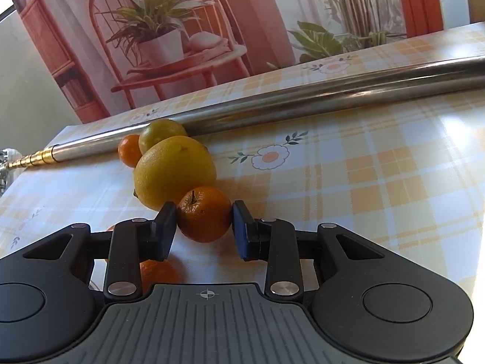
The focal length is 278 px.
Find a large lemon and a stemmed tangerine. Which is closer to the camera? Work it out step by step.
Large lemon: at (175, 171), depth ≈ 18.3 cm
Stemmed tangerine: at (203, 219), depth ≈ 12.8 cm
Compare the depths: 12.8 < 18.3
Answer: stemmed tangerine
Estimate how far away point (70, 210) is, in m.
0.28
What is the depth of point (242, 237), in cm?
10.2
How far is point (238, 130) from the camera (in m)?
0.27
